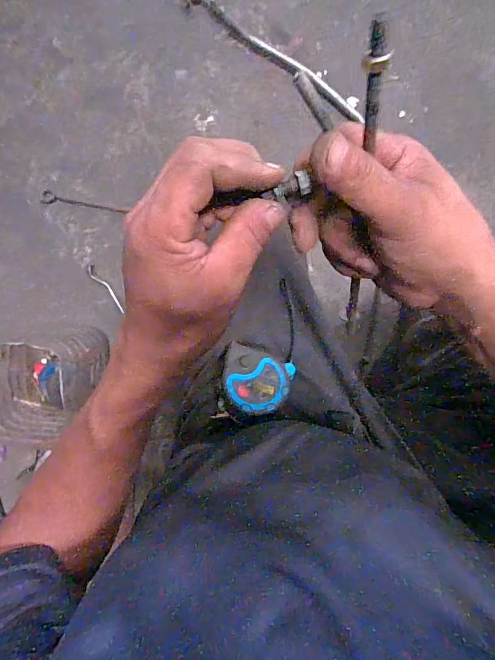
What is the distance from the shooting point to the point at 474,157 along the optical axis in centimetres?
73.3

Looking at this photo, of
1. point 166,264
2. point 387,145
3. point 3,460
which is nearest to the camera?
point 166,264

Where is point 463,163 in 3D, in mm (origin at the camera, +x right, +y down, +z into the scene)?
(395, -303, 743)

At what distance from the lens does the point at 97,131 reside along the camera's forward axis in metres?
0.672

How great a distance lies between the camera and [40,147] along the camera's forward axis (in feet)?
2.213

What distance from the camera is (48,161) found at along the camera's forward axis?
677mm

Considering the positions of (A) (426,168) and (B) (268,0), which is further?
(B) (268,0)

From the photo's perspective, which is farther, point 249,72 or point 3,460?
point 3,460

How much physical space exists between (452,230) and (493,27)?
2.286 feet

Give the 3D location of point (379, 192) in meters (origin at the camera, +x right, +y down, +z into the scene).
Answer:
(0.069, -0.071, 0.209)

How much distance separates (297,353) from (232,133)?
1.391ft

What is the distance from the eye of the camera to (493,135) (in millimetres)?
716

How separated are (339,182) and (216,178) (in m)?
0.065

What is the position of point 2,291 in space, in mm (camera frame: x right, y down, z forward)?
(-442, -67, 706)

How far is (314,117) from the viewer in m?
0.666

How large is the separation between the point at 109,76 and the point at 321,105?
34.9 cm

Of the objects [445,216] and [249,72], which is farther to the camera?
[249,72]

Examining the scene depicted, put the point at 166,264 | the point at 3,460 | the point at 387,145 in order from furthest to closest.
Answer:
1. the point at 3,460
2. the point at 387,145
3. the point at 166,264

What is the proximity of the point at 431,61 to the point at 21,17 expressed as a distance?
2.217 ft

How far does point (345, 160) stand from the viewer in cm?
20.4

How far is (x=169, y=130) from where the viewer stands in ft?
2.220

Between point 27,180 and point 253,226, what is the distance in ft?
2.034

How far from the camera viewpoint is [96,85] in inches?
26.03
